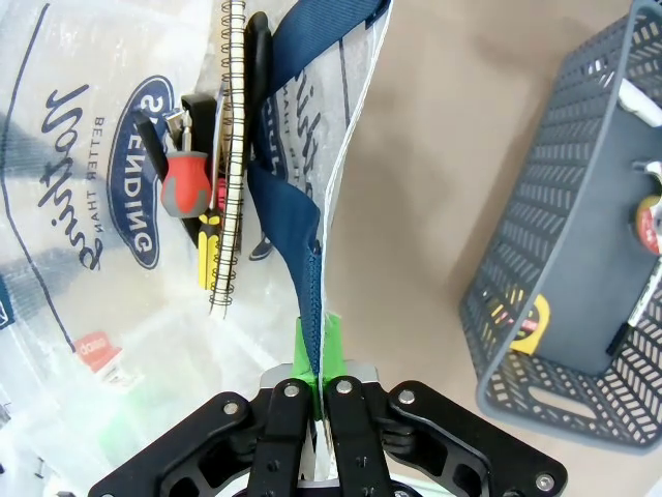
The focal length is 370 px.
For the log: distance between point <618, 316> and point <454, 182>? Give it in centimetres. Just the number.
19.0
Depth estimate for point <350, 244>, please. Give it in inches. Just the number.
12.7
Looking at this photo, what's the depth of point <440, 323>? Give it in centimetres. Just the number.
32.5
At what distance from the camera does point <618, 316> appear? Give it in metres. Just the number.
0.255
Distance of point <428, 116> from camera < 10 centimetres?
no
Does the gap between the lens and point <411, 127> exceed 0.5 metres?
no
